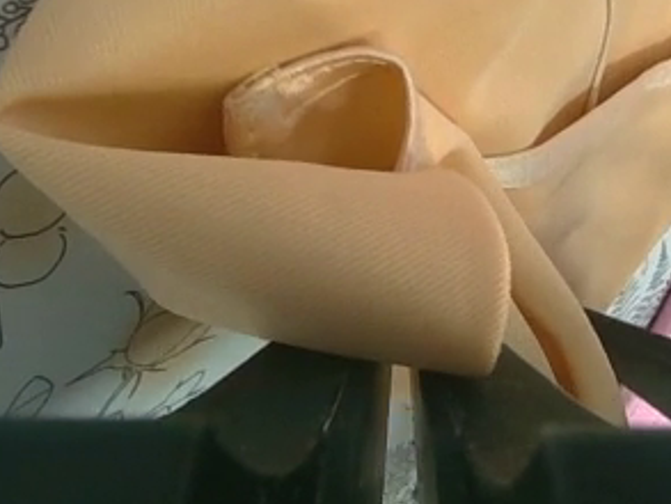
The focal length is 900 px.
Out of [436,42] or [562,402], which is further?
[436,42]

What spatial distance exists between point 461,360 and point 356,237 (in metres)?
0.02

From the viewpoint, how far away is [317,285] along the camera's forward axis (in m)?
0.10

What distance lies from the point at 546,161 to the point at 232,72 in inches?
4.13

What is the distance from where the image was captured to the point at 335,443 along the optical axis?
87mm

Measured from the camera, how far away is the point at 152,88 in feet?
0.34

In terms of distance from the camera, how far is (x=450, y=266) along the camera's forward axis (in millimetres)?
103

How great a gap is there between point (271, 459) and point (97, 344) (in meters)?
0.07

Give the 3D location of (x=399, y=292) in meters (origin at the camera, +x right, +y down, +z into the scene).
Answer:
(0.007, 0.004, 0.103)

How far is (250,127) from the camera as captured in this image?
0.378 feet

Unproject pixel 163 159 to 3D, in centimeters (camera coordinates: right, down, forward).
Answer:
(-1.9, -1.1, 10.3)

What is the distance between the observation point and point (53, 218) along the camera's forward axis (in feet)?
0.36

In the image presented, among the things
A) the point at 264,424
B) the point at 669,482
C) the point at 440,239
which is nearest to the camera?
the point at 669,482

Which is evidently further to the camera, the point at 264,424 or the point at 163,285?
the point at 163,285

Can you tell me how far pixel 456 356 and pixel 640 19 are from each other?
139mm

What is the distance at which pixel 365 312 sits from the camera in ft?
0.34

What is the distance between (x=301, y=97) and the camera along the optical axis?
0.393ft

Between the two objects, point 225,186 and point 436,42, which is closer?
point 225,186

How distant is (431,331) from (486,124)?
0.08 meters

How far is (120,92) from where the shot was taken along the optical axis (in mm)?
100

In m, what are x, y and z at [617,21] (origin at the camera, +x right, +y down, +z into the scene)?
(0.063, -0.052, 0.194)

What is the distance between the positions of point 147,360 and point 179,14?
5.8 centimetres

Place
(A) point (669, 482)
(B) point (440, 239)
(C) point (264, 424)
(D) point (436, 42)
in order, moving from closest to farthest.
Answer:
(A) point (669, 482), (C) point (264, 424), (B) point (440, 239), (D) point (436, 42)
